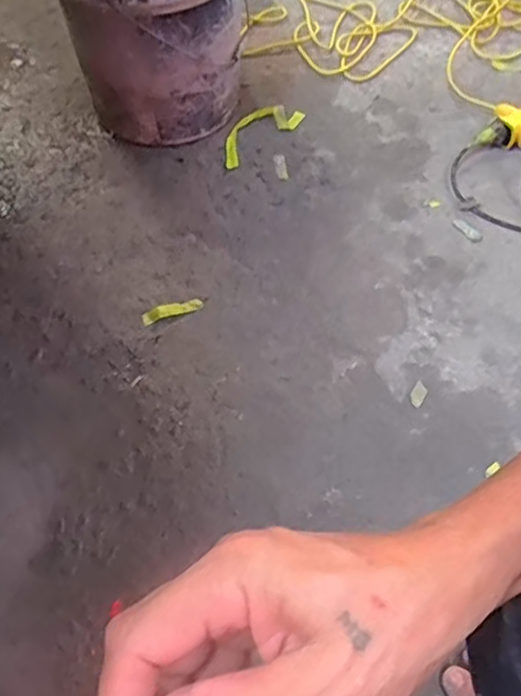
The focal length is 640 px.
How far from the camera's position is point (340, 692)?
0.195m

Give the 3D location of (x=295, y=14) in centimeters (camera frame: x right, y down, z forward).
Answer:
(6.5, -61.6, 121.7)

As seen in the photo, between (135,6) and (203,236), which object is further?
(203,236)

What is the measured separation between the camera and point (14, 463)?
2.567 feet

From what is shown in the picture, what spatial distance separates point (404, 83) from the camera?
1143 mm

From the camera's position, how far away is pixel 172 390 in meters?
0.833

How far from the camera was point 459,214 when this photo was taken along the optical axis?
38.52 inches

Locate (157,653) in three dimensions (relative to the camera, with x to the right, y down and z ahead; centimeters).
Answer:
(-3.3, 9.7, 19.9)

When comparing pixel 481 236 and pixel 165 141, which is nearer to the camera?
pixel 481 236

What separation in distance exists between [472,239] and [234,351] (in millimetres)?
397

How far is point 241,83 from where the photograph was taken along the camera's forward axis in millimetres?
1104

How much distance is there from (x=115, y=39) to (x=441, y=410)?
26.51 inches

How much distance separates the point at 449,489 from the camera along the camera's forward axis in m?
0.755

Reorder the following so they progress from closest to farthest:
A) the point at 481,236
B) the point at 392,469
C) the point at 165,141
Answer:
the point at 392,469 < the point at 481,236 < the point at 165,141

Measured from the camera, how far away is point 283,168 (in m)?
1.044

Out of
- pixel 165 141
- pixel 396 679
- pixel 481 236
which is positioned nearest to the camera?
pixel 396 679

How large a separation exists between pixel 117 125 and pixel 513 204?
0.639 meters

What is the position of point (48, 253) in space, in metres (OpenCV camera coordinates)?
(-0.309, -0.137, 0.950)

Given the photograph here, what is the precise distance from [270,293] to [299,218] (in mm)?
151

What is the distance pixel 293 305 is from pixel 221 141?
35.2 centimetres

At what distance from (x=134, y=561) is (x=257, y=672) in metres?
0.540

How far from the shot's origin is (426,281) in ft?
3.001
